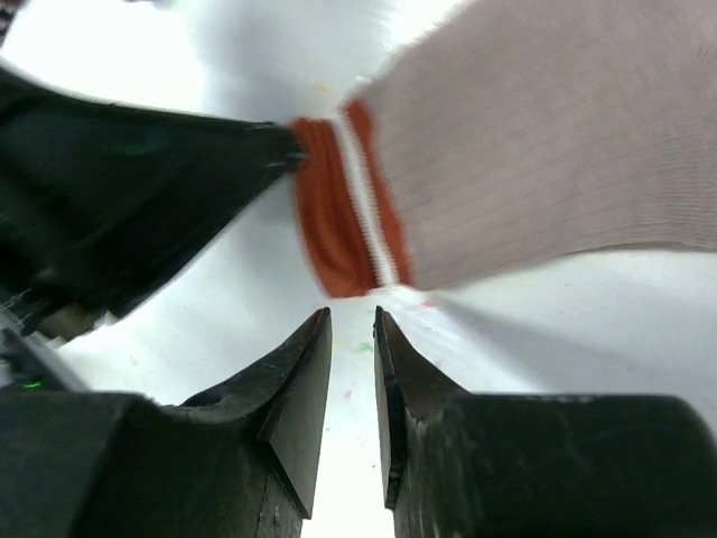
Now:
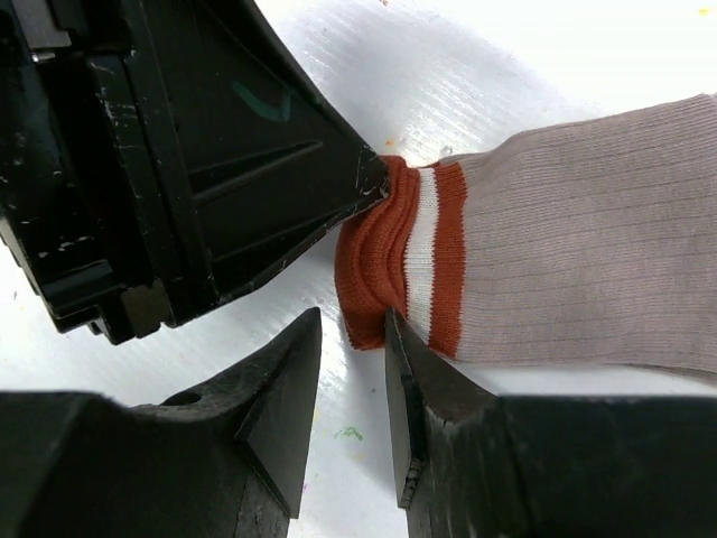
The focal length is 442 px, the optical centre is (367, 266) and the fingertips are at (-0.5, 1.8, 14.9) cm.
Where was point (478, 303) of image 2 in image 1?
[419, 231]
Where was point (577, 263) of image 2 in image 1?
[492, 164]
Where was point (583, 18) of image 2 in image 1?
out of view
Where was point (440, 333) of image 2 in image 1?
[398, 269]
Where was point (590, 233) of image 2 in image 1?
[497, 128]
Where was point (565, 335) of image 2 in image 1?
[501, 240]
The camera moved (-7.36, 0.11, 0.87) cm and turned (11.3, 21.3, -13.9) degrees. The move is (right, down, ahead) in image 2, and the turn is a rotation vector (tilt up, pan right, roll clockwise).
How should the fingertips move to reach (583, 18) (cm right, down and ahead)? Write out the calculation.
In image 1: out of view, so can't triangulate
Depth by eye ≈ 14.9 cm
Right of the camera ≈ 7.4 cm
Down from the camera ≈ -8.5 cm
Offset = (right, down, depth) - fingertips = (7.4, -8.5, 14.9) - (-0.5, 1.8, 14.9) = (7.9, -10.3, 0.0) cm
If I closed now, would that point be between the fingertips? no
